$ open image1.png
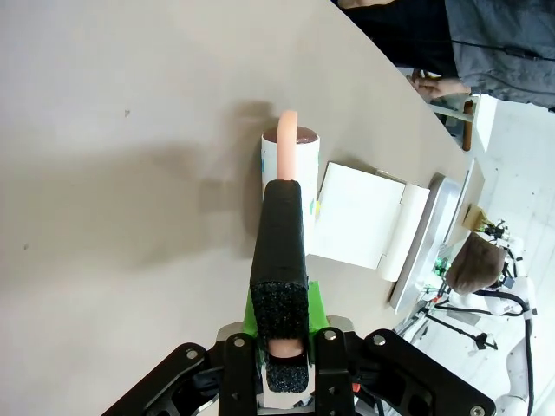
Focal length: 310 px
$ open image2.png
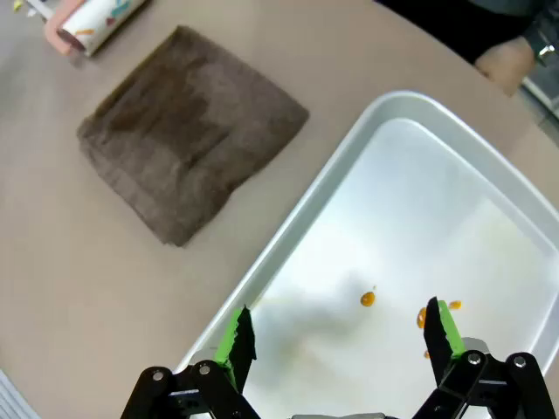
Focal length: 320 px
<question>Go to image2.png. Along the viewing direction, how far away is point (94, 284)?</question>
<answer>about 24.4 centimeters</answer>
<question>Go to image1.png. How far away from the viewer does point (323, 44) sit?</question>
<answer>about 24.4 centimeters</answer>
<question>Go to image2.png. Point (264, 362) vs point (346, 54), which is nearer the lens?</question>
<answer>point (264, 362)</answer>
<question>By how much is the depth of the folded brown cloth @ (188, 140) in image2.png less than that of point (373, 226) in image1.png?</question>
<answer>7.7 centimeters</answer>
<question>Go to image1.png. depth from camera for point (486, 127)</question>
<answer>about 123.1 centimeters</answer>
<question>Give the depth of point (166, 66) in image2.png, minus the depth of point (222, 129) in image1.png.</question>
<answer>6.0 centimeters</answer>
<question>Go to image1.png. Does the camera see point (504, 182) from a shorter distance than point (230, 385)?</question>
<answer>nope</answer>
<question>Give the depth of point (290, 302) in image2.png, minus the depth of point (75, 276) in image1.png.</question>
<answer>7.7 centimeters</answer>
